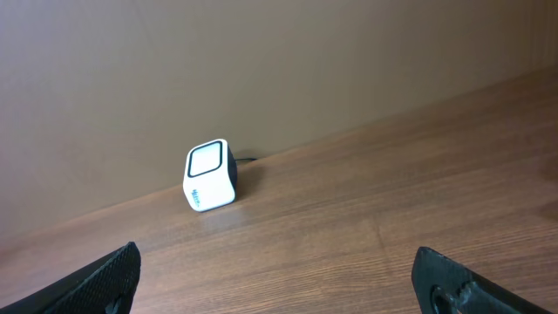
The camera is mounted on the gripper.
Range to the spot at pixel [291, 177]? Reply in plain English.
Roughly 52.3 centimetres.
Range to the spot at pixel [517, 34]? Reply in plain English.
Roughly 52.3 centimetres.
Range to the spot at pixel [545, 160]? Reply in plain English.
Roughly 34.7 centimetres.
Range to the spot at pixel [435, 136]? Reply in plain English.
Roughly 47.8 centimetres.
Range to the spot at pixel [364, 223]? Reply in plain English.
Roughly 35.8 centimetres.
